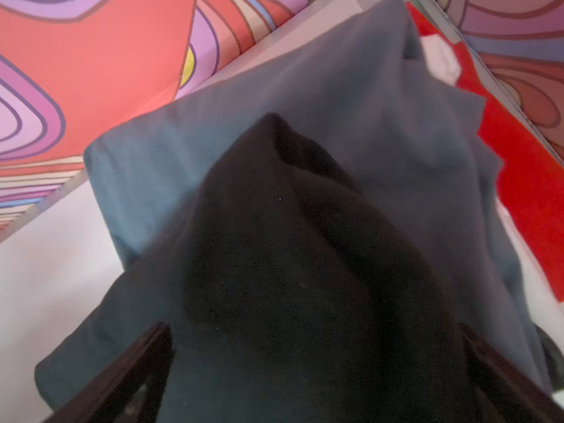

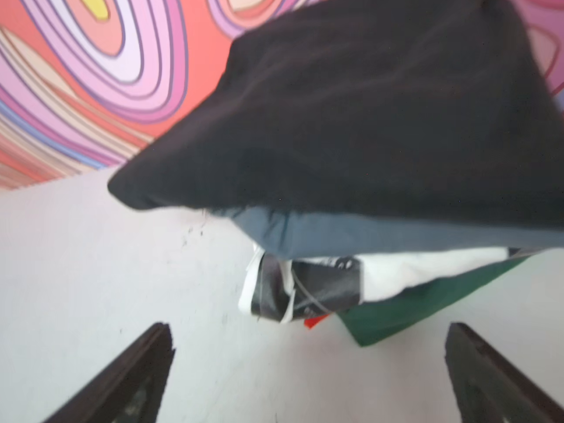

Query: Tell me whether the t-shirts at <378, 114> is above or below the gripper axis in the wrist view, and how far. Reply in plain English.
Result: In the end effector frame, the vertical misalignment between the approach axis and the t-shirts at <378, 114> is 4.6 centimeters up.
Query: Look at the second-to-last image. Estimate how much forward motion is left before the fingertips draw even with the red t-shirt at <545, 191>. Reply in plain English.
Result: The forward offset of the red t-shirt at <545, 191> from the gripper's fingertips along the approach axis is 8.5 centimeters.
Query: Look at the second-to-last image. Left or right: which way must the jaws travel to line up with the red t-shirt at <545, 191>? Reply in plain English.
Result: To bring the tool in line with the red t-shirt at <545, 191>, nudge it right.
